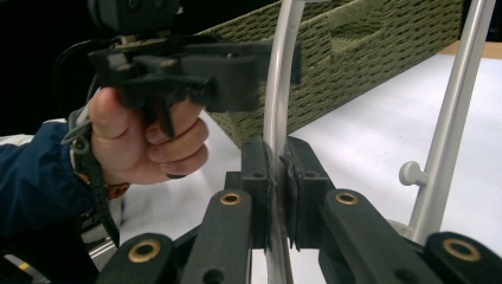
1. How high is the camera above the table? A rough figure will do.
0.18 m
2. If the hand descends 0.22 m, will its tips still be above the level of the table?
no
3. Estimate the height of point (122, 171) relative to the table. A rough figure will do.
0.08 m
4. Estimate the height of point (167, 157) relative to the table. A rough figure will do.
0.09 m
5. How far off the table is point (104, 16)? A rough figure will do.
0.19 m
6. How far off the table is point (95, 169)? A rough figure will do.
0.09 m
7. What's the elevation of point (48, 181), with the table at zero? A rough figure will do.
0.08 m
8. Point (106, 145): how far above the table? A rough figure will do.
0.11 m
